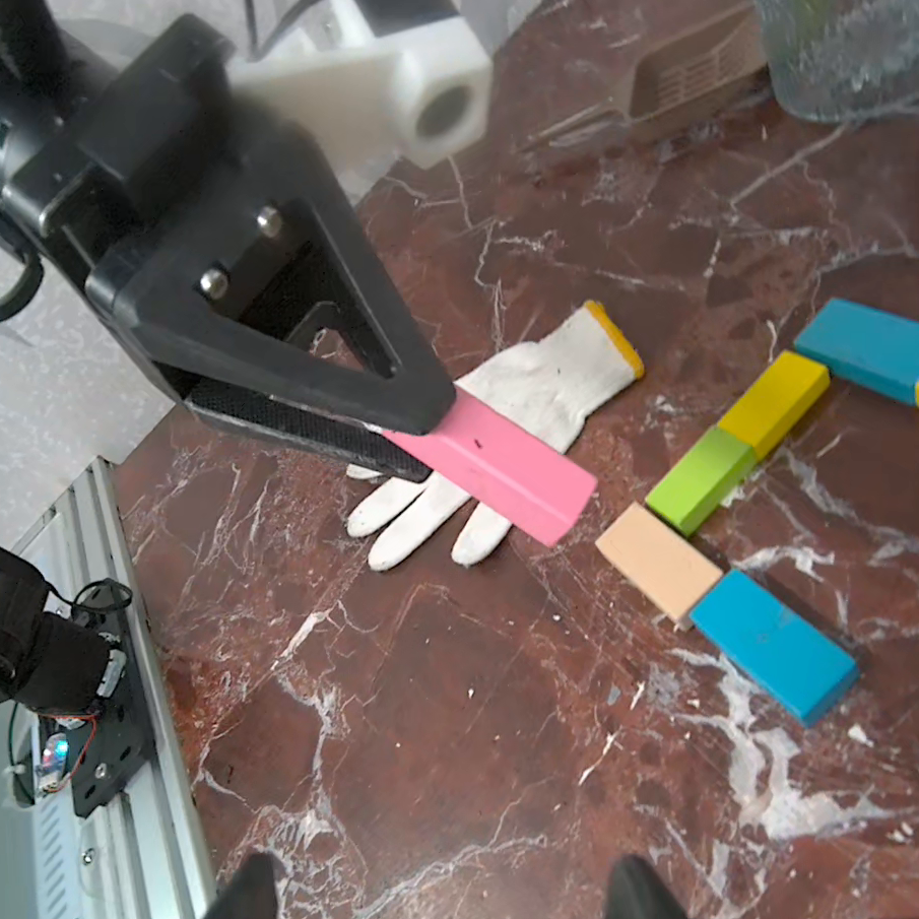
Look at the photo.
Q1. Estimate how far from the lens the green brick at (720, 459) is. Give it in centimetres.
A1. approx. 33.5 centimetres

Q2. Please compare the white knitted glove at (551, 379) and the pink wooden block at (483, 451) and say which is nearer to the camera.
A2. the pink wooden block

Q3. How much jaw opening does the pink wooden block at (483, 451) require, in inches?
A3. approx. 0.8 inches

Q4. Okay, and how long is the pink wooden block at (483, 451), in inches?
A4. approx. 1.7 inches

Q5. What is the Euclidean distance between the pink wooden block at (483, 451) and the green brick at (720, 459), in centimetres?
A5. approx. 19.9 centimetres

